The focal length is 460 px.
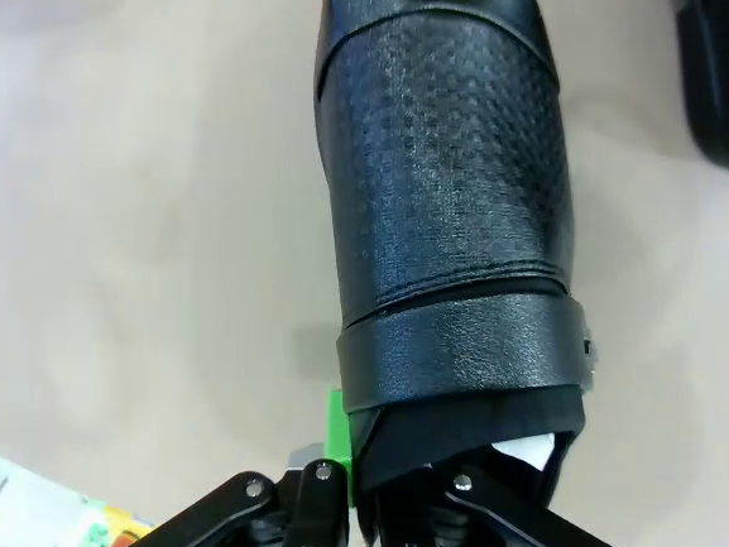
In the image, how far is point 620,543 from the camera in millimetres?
232

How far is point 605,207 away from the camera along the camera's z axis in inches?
7.19

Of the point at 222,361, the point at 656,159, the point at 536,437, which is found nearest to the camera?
the point at 536,437

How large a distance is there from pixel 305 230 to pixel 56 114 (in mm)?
157

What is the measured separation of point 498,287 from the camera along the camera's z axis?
0.328ft

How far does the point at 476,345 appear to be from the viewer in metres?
0.096

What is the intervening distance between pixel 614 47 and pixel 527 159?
11.4cm

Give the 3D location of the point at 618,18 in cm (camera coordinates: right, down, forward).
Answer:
(11.2, -11.3, 15.8)

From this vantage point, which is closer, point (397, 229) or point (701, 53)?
point (397, 229)

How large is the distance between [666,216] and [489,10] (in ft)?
0.445

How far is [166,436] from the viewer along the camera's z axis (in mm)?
246

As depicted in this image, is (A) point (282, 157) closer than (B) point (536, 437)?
No

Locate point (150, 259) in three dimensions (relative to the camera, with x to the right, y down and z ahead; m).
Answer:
(-0.108, -0.008, 0.215)

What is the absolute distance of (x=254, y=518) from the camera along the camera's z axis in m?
0.085

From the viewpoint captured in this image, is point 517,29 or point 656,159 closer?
point 517,29

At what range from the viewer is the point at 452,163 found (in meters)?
0.105

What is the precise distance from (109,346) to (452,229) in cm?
21.8

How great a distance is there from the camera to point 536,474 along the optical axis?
0.317 ft

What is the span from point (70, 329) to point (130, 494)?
0.128m

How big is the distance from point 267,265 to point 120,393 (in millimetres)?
130

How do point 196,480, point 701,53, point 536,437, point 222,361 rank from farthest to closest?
1. point 196,480
2. point 222,361
3. point 701,53
4. point 536,437

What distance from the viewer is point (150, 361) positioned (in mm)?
232

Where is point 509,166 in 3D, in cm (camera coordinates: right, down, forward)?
(3.5, -2.6, 10.5)
